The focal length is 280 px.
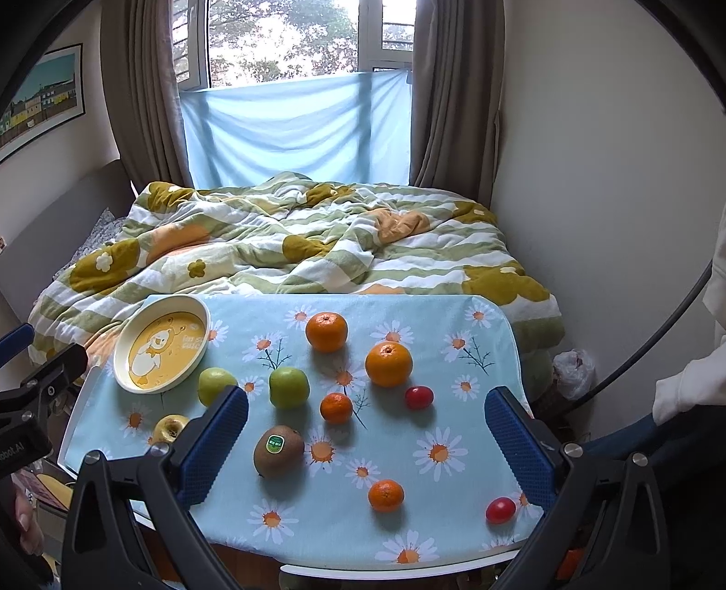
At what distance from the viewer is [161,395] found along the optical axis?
316 mm

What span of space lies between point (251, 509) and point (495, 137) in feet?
5.065

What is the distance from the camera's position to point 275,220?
98.0cm

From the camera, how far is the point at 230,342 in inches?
15.60

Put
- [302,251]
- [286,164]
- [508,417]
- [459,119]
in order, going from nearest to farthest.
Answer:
[508,417] < [302,251] < [459,119] < [286,164]

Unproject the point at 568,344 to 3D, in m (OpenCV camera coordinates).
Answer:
(0.673, 0.153, 0.731)

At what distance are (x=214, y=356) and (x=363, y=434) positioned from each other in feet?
0.812

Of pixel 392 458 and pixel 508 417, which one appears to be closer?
pixel 508 417

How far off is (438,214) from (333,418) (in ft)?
3.066

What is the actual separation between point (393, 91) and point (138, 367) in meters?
1.564

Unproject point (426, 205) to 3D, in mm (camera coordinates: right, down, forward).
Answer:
(268, -383, 1139)

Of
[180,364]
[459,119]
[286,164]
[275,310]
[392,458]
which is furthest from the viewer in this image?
[286,164]

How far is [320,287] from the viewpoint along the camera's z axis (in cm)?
69.4

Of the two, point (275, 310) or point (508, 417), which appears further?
point (275, 310)

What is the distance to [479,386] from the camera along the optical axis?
1.123 feet

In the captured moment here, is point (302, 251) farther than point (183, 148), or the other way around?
point (183, 148)

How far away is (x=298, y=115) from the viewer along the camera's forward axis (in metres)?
1.282

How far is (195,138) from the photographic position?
4.126 ft

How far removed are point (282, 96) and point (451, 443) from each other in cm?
163.4

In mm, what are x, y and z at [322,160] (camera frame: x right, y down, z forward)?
(-230, -761, 1458)

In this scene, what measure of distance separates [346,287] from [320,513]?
0.576m

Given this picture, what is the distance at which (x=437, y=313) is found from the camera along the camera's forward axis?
17.56 inches

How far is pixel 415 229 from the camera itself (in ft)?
3.203
